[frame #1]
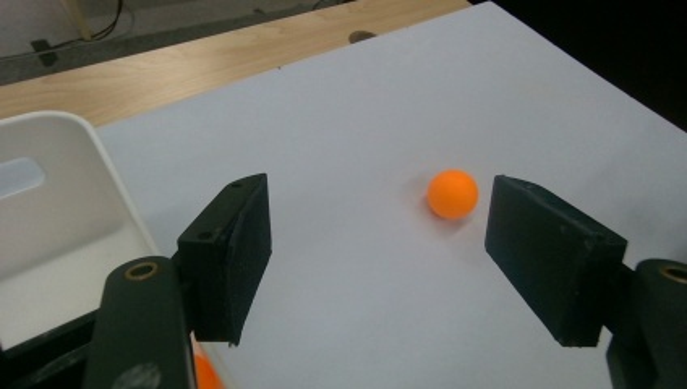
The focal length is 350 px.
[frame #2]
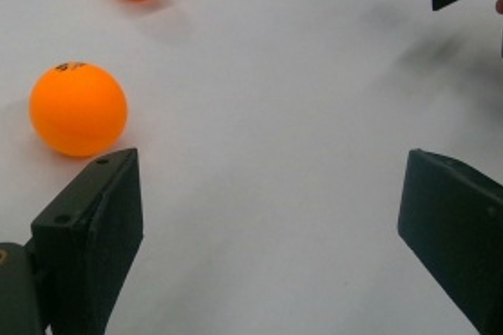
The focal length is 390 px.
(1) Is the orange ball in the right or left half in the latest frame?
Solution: left
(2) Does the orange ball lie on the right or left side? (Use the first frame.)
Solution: right
